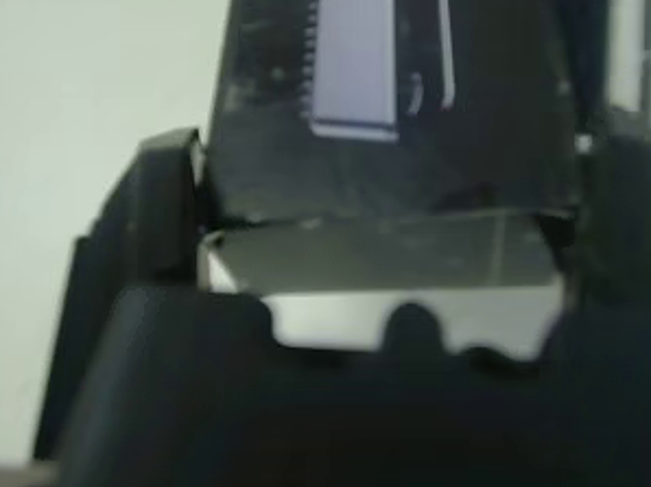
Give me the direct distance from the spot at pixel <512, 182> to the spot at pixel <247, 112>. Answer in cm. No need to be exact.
4 cm or so.
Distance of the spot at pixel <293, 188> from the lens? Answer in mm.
Looks like 96 mm.
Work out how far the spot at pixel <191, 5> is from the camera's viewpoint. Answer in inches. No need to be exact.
It's about 9 in away.
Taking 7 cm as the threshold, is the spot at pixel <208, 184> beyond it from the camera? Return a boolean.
true
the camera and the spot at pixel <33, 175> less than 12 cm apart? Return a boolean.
false
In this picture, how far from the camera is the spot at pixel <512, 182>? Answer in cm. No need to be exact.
The camera is 9 cm from the spot at pixel <512, 182>.
